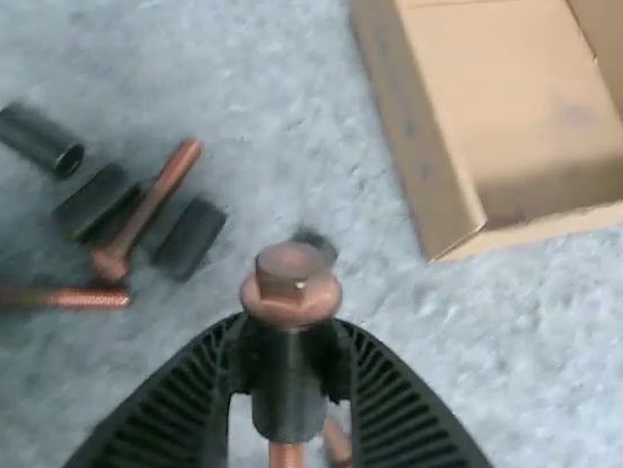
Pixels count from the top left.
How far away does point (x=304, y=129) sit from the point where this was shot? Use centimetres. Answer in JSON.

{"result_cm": 26.5}

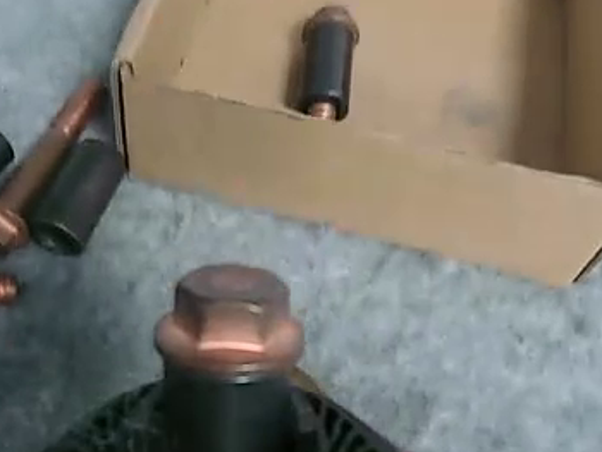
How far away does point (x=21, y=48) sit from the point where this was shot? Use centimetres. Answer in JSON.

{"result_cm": 27.7}

